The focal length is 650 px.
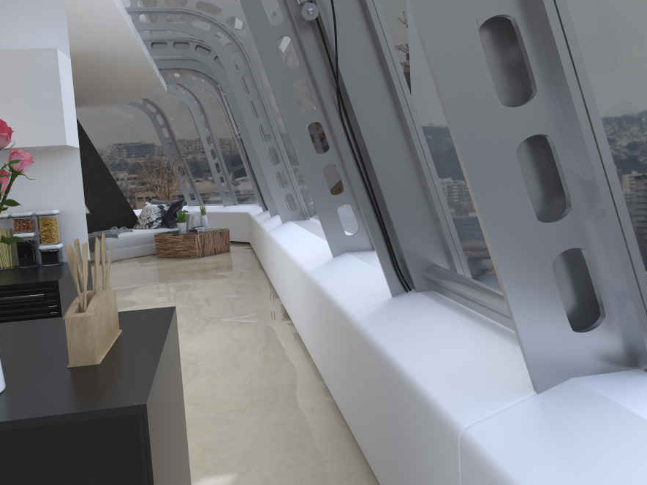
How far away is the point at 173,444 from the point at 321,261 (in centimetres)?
275

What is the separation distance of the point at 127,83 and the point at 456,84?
980cm

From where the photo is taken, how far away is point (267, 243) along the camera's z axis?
7597 millimetres

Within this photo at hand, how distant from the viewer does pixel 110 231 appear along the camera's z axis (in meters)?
11.4

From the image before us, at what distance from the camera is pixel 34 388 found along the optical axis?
56.7 inches

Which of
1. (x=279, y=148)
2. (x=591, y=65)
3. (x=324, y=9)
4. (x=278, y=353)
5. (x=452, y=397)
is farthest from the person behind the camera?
(x=279, y=148)

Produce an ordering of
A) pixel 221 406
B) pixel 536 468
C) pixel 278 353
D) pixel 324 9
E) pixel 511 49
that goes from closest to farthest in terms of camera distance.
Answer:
pixel 536 468
pixel 511 49
pixel 324 9
pixel 221 406
pixel 278 353

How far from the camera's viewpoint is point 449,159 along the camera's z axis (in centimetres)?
249

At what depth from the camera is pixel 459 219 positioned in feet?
8.65

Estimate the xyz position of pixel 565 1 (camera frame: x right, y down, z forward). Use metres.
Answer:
(0.54, -0.54, 1.42)

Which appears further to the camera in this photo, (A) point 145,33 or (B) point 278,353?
(A) point 145,33

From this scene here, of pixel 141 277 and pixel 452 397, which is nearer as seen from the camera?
pixel 452 397

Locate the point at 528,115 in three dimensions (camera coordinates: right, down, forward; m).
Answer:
(0.49, -0.30, 1.54)

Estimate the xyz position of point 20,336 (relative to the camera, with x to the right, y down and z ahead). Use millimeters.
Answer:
(-907, 281, 1967)

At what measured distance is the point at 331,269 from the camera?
162 inches

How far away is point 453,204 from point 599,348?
1.10 m

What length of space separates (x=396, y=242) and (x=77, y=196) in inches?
80.3

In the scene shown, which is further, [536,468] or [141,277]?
[141,277]

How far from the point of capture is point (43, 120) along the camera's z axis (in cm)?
348

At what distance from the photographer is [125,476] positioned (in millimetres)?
1619

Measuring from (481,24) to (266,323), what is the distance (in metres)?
4.49

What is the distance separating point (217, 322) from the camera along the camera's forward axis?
590cm

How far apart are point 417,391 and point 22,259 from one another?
267cm
